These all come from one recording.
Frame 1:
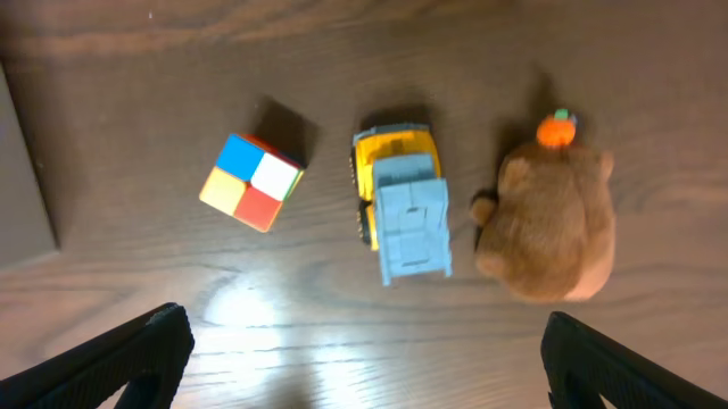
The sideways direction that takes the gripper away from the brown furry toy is left.
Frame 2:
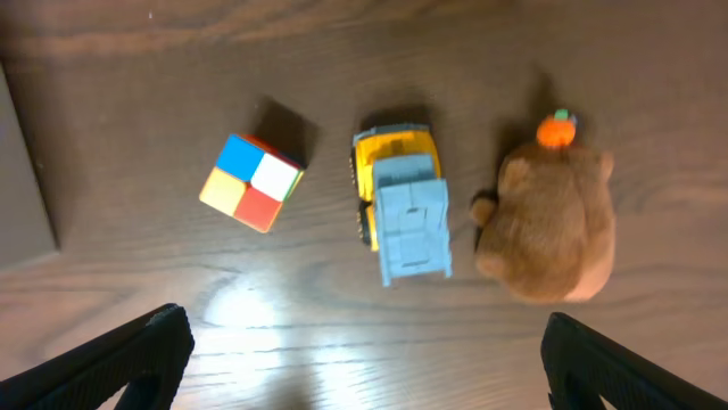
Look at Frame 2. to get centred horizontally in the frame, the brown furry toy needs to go left.
